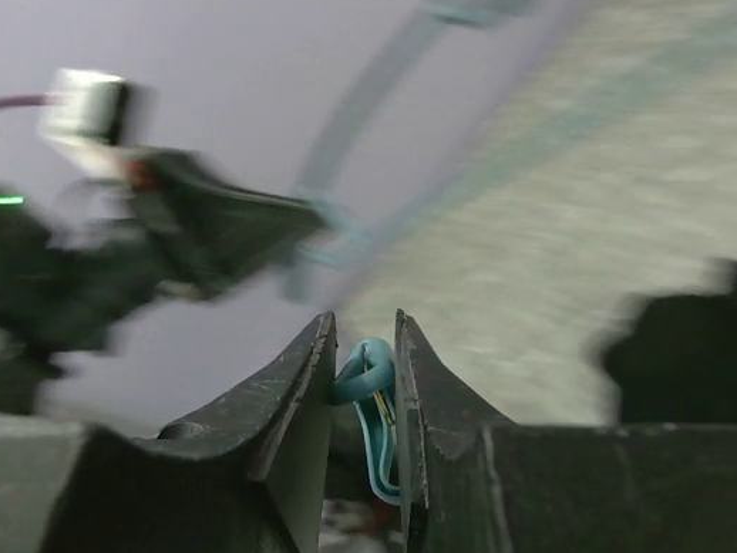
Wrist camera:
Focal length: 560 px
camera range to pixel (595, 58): 64.5cm
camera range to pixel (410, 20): 70.7cm
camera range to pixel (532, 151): 64.9cm
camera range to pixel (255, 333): 82.7cm
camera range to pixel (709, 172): 47.5cm
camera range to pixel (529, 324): 53.8cm
